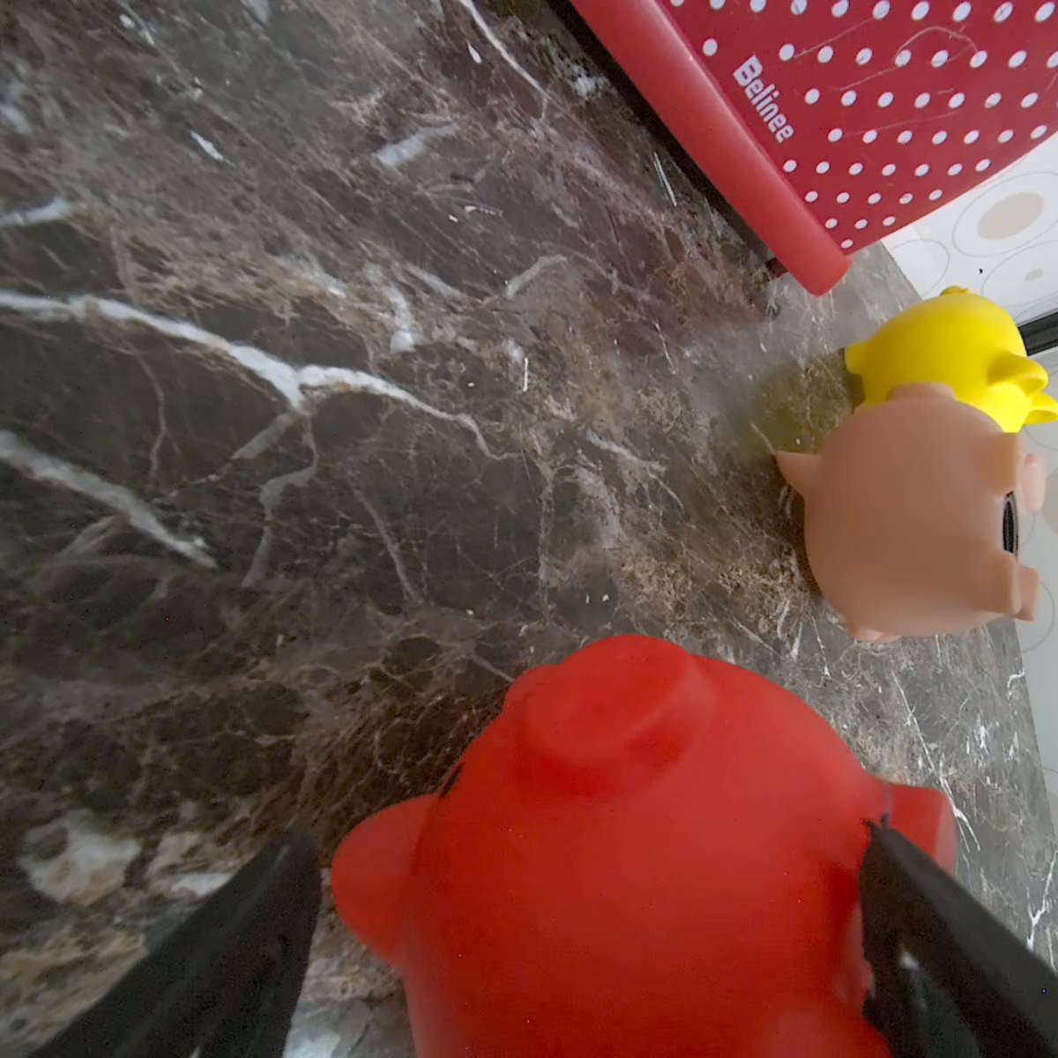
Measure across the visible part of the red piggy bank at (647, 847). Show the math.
True size ≈ 11.7 cm
Endpoints: (340, 847), (954, 847)
Size in pixels = 954 - 340 = 614 px
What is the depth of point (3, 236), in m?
0.117
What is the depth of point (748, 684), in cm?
12.1
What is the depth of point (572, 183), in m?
0.252
